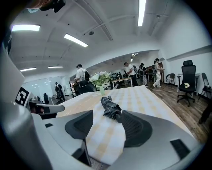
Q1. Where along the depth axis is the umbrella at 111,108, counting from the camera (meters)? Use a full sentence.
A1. The umbrella at 111,108 appears at a camera distance of 0.24 meters.

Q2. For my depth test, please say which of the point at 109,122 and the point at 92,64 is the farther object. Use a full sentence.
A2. For the point at 109,122 versus the point at 92,64, the deeper object is the point at 92,64.

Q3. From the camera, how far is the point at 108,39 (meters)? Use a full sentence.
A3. In camera coordinates, the point at 108,39 has a depth of 2.65 meters.

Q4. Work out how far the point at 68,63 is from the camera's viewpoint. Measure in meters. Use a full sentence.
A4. The point at 68,63 is at a depth of 4.52 meters.

